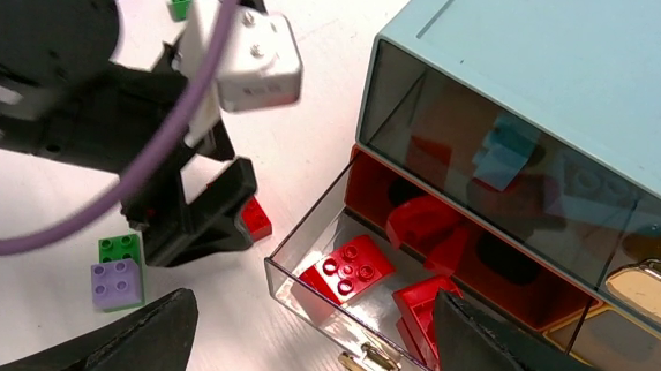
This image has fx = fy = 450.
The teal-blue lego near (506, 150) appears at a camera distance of 20.2 centimeters.
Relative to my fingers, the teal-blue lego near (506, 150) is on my right.
